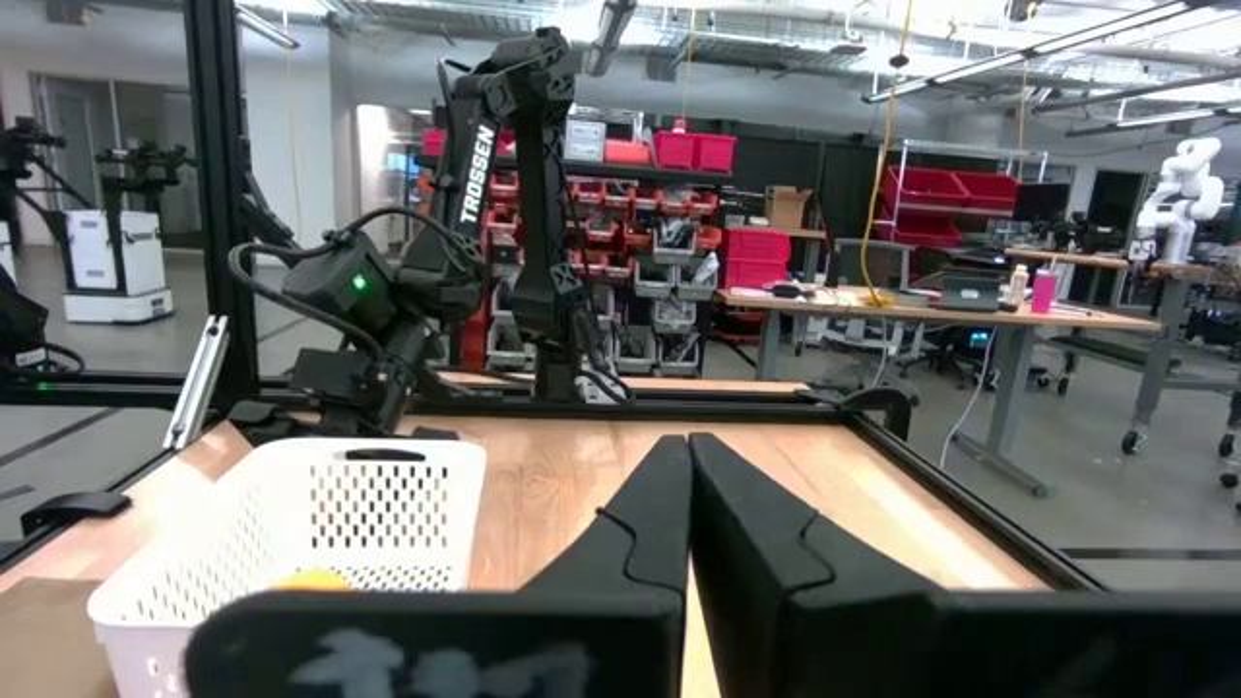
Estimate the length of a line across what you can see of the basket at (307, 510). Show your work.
True span ~ 21.5 cm
Edge pixels: (92, 619), (484, 470)
Apparent span = sqrt((484 - 92)**2 + (619 - 470)**2) = 419 px
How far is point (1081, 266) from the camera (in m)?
3.589
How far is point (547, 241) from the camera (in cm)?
68.9
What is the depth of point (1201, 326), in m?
3.568
